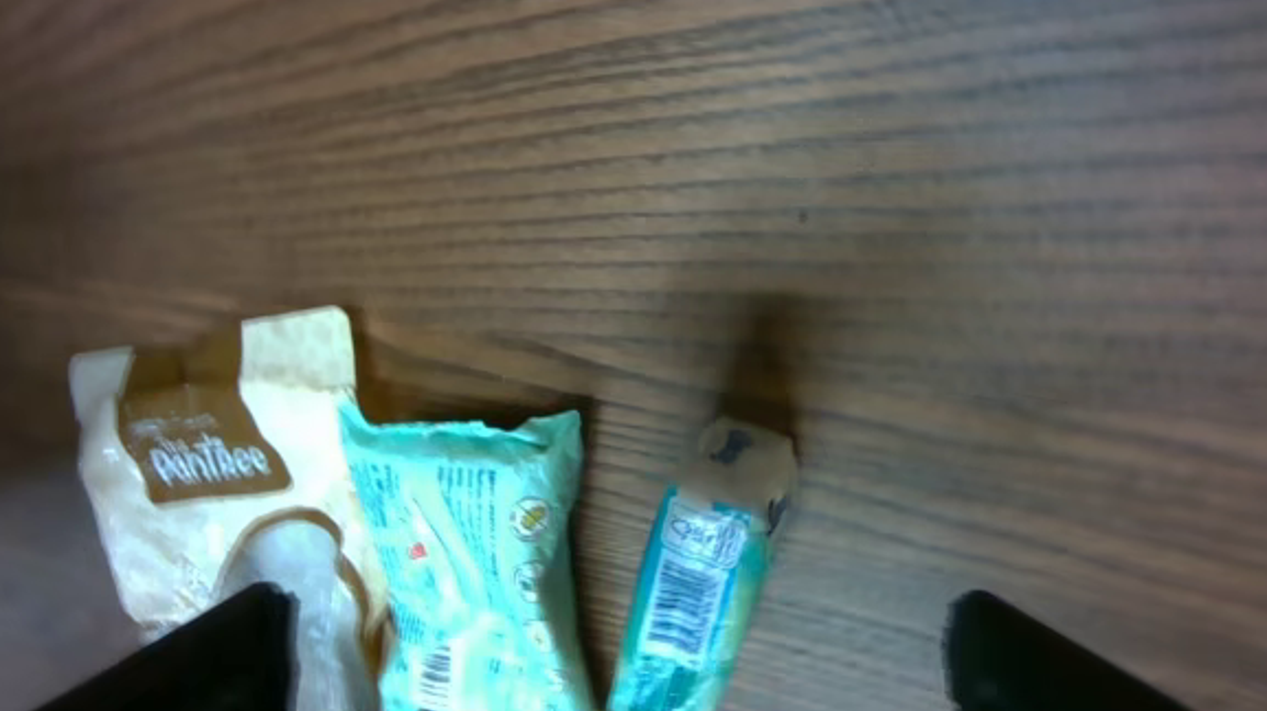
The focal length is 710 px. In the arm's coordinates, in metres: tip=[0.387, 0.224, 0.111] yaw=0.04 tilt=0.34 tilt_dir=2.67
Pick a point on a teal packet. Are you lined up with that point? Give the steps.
Teal packet: at (705, 560)
Going straight down, the gripper lands at: (763, 383)
Error right in the picture ≈ -0.004 m
Error up in the picture ≈ -0.027 m
Picture right, in the arm's axes = (cos(yaw), sin(yaw)) = (cos(0.04), sin(0.04)) = (0.999, 0.040)
Picture up, in the arm's axes = (-sin(yaw), cos(yaw)) = (-0.040, 0.999)
Move = error right * picture right + error up * picture up = -0.004 * (0.999, 0.040) + (-0.027) * (-0.040, 0.999) = (-0.003, -0.027) m
Goal = tip + move = (0.387, 0.224) + (-0.003, -0.027) = (0.384, 0.197) m
Distance to move = sqrt((-0.003)^2 + (-0.027)^2) = 0.027 m
Lined up (within 0.02 m)? 0.027 >= 0.02, so no
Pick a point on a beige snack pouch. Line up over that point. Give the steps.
Beige snack pouch: at (214, 461)
Going straight down, the gripper lands at: (763, 383)
Error right in the picture ≈ -0.201 m
Error up in the picture ≈ -0.047 m
Picture right, in the arm's axes = (cos(yaw), sin(yaw)) = (cos(0.04), sin(0.04)) = (0.999, 0.040)
Picture up, in the arm's axes = (-sin(yaw), cos(yaw)) = (-0.040, 0.999)
Move = error right * picture right + error up * picture up = -0.201 * (0.999, 0.040) + (-0.047) * (-0.040, 0.999) = (-0.199, -0.055) m
Goal = tip + move = (0.387, 0.224) + (-0.199, -0.055) = (0.188, 0.169) m
Distance to move = sqrt((-0.199)^2 + (-0.055)^2) = 0.206 m
Already lined up (within 0.02 m)? 0.206 >= 0.02, so no
